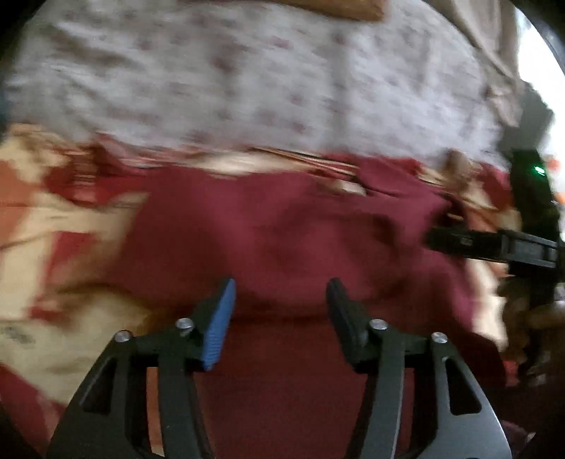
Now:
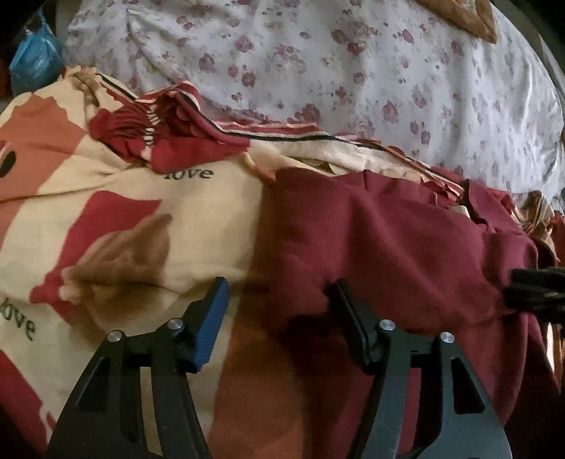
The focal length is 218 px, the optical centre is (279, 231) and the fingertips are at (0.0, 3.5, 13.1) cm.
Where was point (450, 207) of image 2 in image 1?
[333, 187]
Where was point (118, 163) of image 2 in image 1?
[68, 207]
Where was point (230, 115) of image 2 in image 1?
[138, 152]
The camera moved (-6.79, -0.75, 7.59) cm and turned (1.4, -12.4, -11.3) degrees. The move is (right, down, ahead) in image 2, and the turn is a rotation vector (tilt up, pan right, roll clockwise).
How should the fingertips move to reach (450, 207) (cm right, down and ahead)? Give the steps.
Match in image 1: (333, 187)
Lens distortion: too large to triangulate
Depth by eye ≈ 22.3 cm
Right of the camera ≈ 22.8 cm
Down from the camera ≈ -3.1 cm
From the fingertips = (right, down, depth) − fingertips = (22.8, -3.1, 22.3) − (0.0, 3.5, 13.1) = (22.8, -6.6, 9.2) cm
Is that point where the fingertips would close? no
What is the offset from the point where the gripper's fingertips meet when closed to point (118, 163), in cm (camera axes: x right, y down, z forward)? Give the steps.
Match in image 1: (68, 207)
Lens distortion: too large to triangulate
Depth by eye ≈ 18.5 cm
Right of the camera ≈ -17.9 cm
Down from the camera ≈ -7.6 cm
From the fingertips = (right, down, depth) − fingertips = (-17.9, -7.6, 18.5) − (0.0, 3.5, 13.1) = (-17.9, -11.1, 5.4) cm
Is that point where the fingertips would close? no
